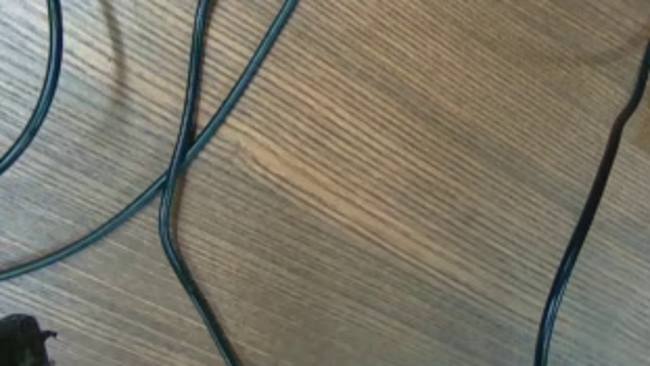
**Question:** Guess how far the surface at (99, 254) is from the lens.
**Answer:** 24.7 centimetres

**Question:** Please determine how far apart the surface at (364, 61) and the surface at (132, 341) are.
**Answer:** 13.0 centimetres

**Question:** Along the viewing direction, how far away is the surface at (531, 141)?
**Answer:** 25.2 centimetres

**Question:** How far does the camera sit from the surface at (132, 341)?
**Answer:** 25.5 centimetres

